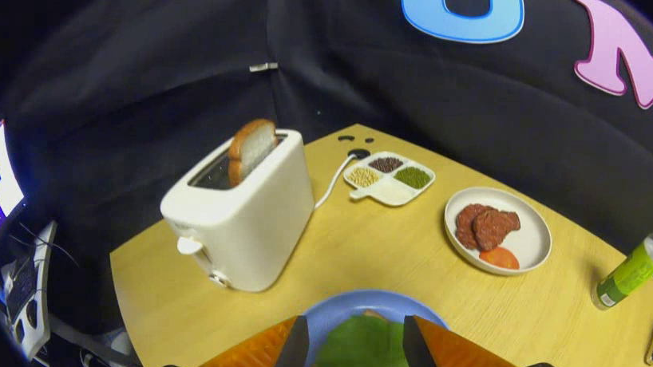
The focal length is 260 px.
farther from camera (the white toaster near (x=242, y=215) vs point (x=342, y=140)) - Point (x=342, y=140).
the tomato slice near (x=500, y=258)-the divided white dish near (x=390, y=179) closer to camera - The tomato slice.
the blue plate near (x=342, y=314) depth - 26.6 centimeters.
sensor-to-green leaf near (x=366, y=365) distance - 19.9 centimeters.
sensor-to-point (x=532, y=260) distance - 29.3 centimeters.
